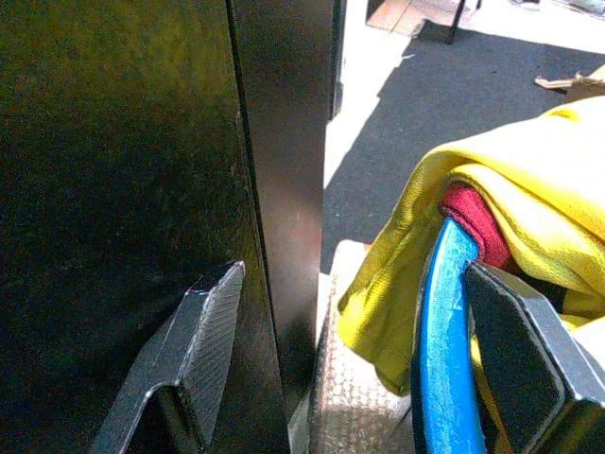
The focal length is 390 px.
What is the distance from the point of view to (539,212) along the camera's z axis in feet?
0.38

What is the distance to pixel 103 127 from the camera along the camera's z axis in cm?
7.3

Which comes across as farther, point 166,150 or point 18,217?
point 166,150

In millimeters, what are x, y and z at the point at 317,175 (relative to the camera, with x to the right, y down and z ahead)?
(8, -36, 266)

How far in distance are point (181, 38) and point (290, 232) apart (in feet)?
0.52

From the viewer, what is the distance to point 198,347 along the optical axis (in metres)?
0.07

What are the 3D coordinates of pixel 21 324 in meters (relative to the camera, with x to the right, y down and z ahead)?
(-0.052, 0.018, 0.070)

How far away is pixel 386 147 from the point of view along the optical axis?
0.95m

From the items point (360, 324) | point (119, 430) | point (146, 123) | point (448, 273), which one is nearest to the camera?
point (119, 430)

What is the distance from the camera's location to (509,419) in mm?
81

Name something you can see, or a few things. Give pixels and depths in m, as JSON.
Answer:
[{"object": "dark cabinet", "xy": [122, 188], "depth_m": 0.080}]

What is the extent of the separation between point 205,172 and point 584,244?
0.11 meters

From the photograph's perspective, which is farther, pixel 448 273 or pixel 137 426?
pixel 448 273

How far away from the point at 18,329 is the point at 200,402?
0.04 m

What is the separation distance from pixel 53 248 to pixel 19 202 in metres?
0.01

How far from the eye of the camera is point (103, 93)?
71 millimetres

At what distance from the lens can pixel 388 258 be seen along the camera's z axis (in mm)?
173

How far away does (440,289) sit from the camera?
0.10m
